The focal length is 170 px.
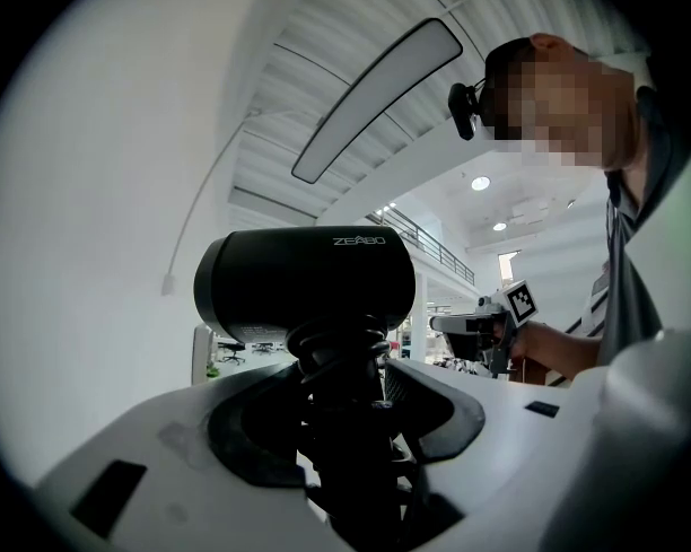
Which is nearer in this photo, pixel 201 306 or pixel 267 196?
pixel 201 306

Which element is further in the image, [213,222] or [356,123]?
[213,222]

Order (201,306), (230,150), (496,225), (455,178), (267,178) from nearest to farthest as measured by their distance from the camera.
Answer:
(201,306), (230,150), (267,178), (455,178), (496,225)

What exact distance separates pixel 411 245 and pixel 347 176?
218.1 cm

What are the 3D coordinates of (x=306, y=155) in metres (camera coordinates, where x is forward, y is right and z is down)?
(0.898, -0.234, -0.735)

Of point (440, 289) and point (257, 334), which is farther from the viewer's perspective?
point (440, 289)

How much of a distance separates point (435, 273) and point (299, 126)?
3939 millimetres

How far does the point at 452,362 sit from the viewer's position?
3084 millimetres

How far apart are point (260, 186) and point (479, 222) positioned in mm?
7360

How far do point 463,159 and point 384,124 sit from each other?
0.583 m

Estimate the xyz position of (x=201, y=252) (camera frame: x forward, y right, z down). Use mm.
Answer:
(1094, -1124, -189)

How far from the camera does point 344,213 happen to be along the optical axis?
1.775 meters

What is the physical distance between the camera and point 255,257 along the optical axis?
98 millimetres

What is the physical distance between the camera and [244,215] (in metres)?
2.141

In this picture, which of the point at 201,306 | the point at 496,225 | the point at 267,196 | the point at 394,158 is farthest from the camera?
the point at 496,225

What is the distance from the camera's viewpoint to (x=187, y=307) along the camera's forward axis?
0.973m

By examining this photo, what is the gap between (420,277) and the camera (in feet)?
11.368

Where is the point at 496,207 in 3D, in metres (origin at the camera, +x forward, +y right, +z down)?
(4.569, 5.217, -2.397)

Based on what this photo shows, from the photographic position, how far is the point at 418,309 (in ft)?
11.065

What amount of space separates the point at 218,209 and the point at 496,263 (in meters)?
8.679

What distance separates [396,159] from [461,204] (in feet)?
17.041

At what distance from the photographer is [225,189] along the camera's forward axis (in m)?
1.247

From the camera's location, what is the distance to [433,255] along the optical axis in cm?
430.2
